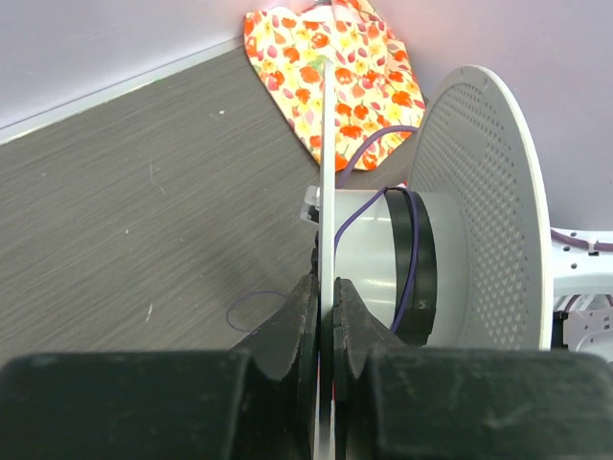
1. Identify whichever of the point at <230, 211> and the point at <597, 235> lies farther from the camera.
point at <230, 211>
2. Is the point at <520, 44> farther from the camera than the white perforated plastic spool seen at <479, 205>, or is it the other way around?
point at <520, 44>
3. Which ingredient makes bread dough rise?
Yeast
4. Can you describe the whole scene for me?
A black gripper reaches in from the bottom of the view, in front of a white round object with a perforated disc and a black band. Purple cables run around it, and a cloth with a red, orange and yellow floral pattern lies further back. The surface below is dark grey with light scratches, and there are pale walls around it.
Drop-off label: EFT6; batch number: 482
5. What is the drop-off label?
EFT6
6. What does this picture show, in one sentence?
It shows a black gripper in front of a white perforated disc-shaped object with purple cables, with a floral cloth lying on a dark grey surface behind.
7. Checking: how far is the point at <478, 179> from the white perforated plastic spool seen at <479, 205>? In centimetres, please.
1.0
